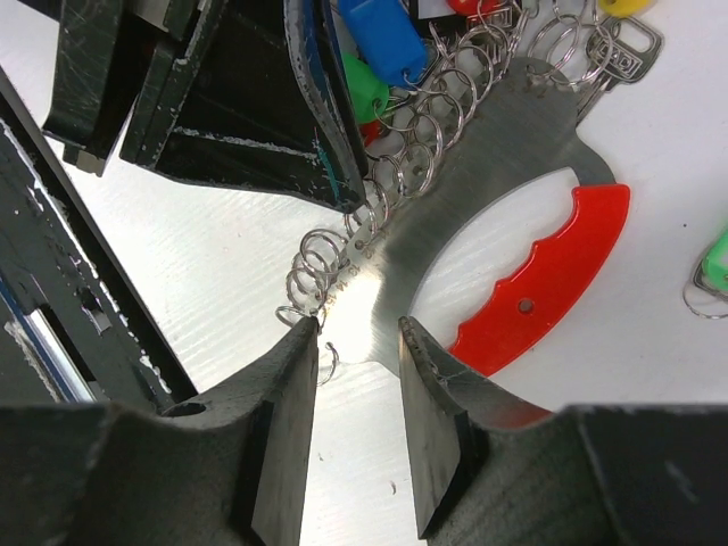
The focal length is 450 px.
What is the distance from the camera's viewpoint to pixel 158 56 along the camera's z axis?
102mm

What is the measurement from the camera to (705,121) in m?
0.16

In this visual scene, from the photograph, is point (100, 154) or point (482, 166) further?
point (482, 166)

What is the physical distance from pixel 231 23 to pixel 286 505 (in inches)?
4.32

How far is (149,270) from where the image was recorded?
0.742ft

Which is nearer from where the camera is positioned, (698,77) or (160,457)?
(160,457)

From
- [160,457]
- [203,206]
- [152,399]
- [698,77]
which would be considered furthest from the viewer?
[152,399]

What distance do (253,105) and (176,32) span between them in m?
0.03

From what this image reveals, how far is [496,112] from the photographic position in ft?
0.57

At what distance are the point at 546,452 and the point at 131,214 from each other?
23.2 cm

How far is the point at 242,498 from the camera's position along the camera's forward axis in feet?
0.20

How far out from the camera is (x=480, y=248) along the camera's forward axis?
186 mm

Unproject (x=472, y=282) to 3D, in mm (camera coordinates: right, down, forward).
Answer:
(46, 3, 190)

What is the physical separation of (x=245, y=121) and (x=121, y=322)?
15.3cm

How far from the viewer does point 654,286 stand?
173 millimetres

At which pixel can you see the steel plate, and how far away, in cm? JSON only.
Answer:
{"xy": [478, 195], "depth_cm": 18.2}

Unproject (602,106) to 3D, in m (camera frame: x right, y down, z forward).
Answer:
(0.090, -0.064, 0.166)

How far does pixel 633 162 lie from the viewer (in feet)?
0.55
